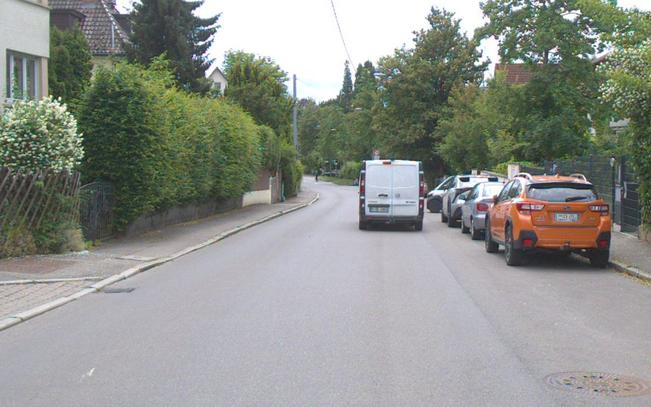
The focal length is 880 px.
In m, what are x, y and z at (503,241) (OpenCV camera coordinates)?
(3.46, 0.71, 16.96)

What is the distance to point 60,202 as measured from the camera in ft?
53.0

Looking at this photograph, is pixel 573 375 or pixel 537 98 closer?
pixel 573 375

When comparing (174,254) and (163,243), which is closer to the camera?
(174,254)

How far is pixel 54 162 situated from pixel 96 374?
9616 millimetres

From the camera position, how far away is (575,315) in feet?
32.4

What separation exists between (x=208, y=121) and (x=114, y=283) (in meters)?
13.8

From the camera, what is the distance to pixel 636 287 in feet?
40.7

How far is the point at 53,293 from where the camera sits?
1213 cm

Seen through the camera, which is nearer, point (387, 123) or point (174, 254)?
point (174, 254)

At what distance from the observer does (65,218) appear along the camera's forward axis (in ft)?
53.9

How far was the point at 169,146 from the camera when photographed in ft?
70.9

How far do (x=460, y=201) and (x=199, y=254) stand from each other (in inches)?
416

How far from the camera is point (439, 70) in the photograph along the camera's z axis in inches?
2817

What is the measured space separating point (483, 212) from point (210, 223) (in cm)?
924

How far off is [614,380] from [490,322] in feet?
8.78

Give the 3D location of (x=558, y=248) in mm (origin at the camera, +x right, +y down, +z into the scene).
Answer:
(4165, 775, 15496)

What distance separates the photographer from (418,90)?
7230 cm

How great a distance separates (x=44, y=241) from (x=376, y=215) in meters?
10.4

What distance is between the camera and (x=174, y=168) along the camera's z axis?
72.6 ft

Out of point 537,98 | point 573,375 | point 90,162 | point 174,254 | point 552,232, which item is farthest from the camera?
point 537,98

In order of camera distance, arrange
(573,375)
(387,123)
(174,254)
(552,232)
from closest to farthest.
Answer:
1. (573,375)
2. (552,232)
3. (174,254)
4. (387,123)

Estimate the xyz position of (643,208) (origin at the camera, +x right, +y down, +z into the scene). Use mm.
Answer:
(7465, 121, 20175)
